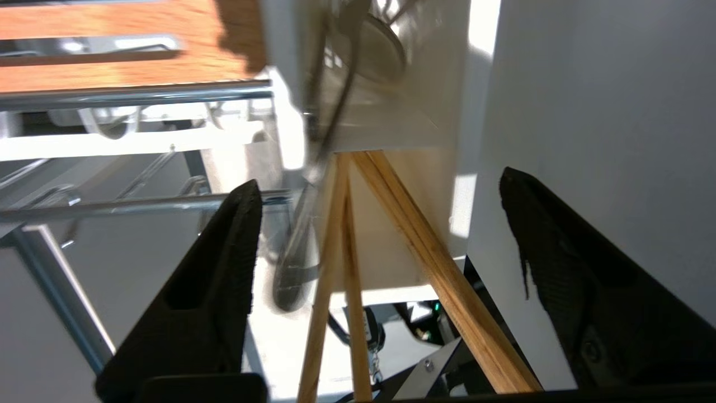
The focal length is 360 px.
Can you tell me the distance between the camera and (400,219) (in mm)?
189

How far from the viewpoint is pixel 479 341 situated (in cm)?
14.3

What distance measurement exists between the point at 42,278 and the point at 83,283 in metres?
0.049

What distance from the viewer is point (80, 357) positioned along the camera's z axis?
36.2 centimetres

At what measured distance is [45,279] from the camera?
0.333m

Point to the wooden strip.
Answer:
(112, 45)

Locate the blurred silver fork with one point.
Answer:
(314, 184)

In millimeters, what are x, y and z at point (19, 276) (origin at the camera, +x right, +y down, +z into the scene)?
(-286, 60, 310)

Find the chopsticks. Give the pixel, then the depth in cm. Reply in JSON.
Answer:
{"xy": [423, 243], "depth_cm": 17.6}

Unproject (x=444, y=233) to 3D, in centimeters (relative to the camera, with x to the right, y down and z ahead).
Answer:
(4.2, 1.3, 17.0)

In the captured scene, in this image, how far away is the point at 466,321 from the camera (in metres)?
0.148

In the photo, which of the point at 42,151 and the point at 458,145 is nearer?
the point at 458,145

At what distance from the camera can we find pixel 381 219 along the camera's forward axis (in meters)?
0.203

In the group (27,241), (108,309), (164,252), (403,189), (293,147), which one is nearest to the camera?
(293,147)

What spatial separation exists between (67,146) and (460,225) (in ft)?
0.716

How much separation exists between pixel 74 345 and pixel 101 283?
0.070 meters

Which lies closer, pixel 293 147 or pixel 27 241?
pixel 293 147

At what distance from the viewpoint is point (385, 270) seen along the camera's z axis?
0.181 meters

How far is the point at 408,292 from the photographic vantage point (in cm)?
17.6
